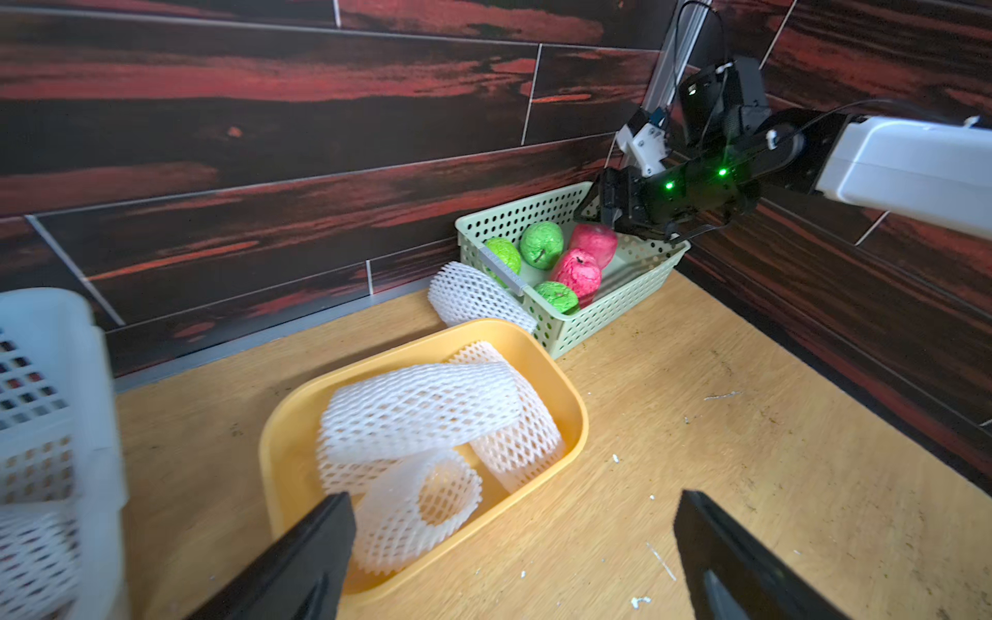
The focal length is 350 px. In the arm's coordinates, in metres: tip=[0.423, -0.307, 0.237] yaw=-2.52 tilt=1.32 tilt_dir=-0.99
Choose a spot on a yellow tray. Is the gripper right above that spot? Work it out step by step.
Yellow tray: pixel (293, 466)
Spot straight below the gripper: below the picture
Offset right in the picture ≈ -0.142 m
Offset up in the picture ≈ 0.096 m
Picture right, in the arm's axes = (cos(yaw), sin(yaw)) = (cos(-2.52), sin(-2.52)) = (-0.813, -0.582)
Picture up, in the arm's axes = (-sin(yaw), cos(yaw)) = (0.582, -0.813)
Move = offset right × picture right + offset up × picture up = -0.142 × (-0.813, -0.582) + 0.096 × (0.582, -0.813) = (0.171, 0.005) m
Target = tip + move = (0.423, -0.307) + (0.171, 0.005) = (0.594, -0.302) m
Distance to move = √(0.171² + 0.005²) = 0.171 m
Lined up (within 0.02 m)? 0.171 ≥ 0.02, so no
